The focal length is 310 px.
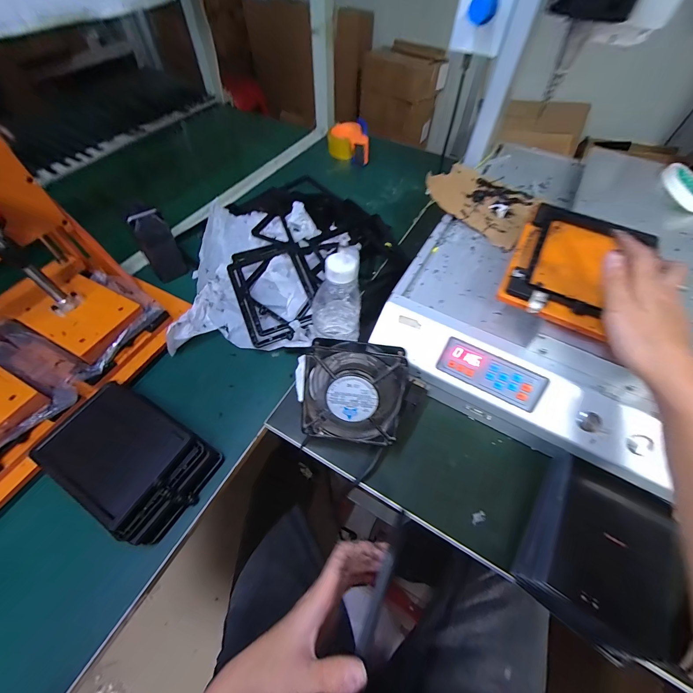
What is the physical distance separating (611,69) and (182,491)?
2.40 m

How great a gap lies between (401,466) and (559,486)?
7.08 inches

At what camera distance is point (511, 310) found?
383 mm

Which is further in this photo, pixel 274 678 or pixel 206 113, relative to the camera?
pixel 206 113

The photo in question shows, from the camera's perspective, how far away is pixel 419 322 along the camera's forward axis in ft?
1.24

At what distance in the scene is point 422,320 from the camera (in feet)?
1.24

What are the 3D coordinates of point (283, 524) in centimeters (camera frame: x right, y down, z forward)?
(-11.6, 32.9, 56.4)

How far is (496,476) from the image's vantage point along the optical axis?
15.25 inches

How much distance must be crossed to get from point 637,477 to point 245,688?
0.40 metres

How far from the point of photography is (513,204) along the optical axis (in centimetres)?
49.1

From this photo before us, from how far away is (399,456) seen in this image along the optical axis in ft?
1.31

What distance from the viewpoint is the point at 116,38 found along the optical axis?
170.9cm

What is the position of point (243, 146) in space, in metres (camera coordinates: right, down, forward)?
(-0.408, -0.790, 1.208)

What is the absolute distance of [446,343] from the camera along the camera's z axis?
36.8 centimetres

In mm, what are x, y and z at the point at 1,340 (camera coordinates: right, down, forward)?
(-471, -9, 417)

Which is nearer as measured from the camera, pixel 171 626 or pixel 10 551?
pixel 10 551

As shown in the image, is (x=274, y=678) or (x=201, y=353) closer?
(x=274, y=678)

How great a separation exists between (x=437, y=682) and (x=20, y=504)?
0.56 m

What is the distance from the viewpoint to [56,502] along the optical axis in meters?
0.39

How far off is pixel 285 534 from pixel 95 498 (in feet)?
1.00

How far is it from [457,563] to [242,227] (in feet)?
2.49

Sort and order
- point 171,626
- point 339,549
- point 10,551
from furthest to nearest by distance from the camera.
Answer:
1. point 171,626
2. point 10,551
3. point 339,549

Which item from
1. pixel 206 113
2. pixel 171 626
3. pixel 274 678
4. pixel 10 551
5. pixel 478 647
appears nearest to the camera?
pixel 274 678
